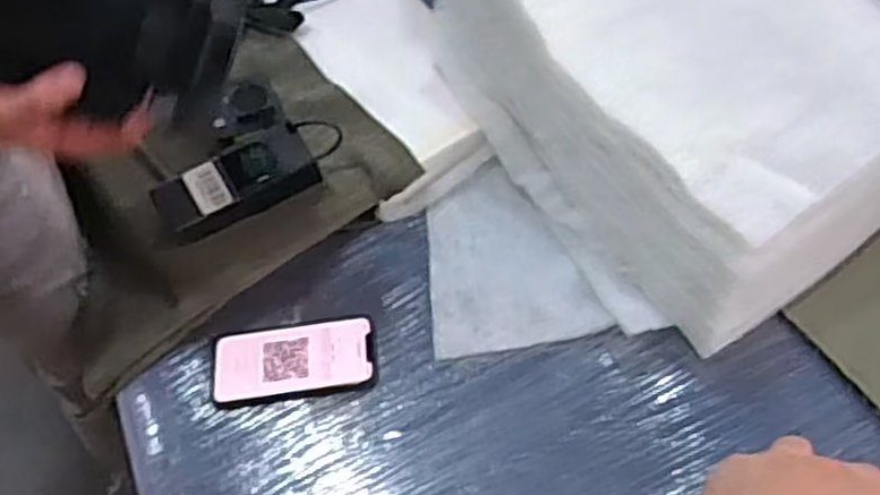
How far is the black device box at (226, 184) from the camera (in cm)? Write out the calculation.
Edges: (158, 222), (308, 148)
Actual span across the line of sight ≈ 17.0 cm
Apparent span = √((308 − 158)² + (222 − 148)²) = 167 px
Focal length ≈ 820 px
Distance from the camera = focal length × actual span ÷ apparent span = 820 × 17.0 ÷ 167 = 83.5 cm
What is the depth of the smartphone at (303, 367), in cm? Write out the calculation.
Edges: (212, 373), (372, 350)
Actual span across the line of sight ≈ 16.5 cm
Apparent span = √((372 − 212)² + (373 − 350)²) = 162 px
Distance from the camera = focal length × actual span ÷ apparent span = 820 × 16.5 ÷ 162 = 83.5 cm
